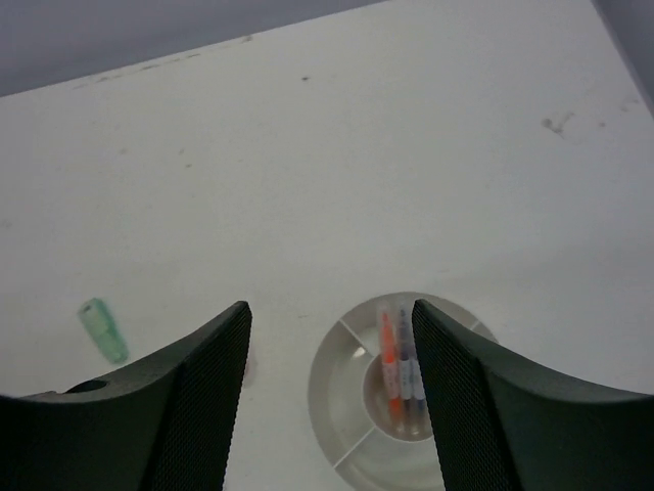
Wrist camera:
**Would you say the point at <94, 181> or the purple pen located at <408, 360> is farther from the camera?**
I think the point at <94, 181>.

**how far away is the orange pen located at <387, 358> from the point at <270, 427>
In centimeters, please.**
Around 17.6 centimeters, point to point.

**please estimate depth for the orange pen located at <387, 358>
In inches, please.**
It's roughly 10.4 inches from the lens.

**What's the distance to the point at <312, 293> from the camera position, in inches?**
The camera is 16.5 inches from the point at <312, 293>.

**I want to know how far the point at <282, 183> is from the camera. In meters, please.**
About 0.476 meters.

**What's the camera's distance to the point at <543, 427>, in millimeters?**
About 56 millimeters.

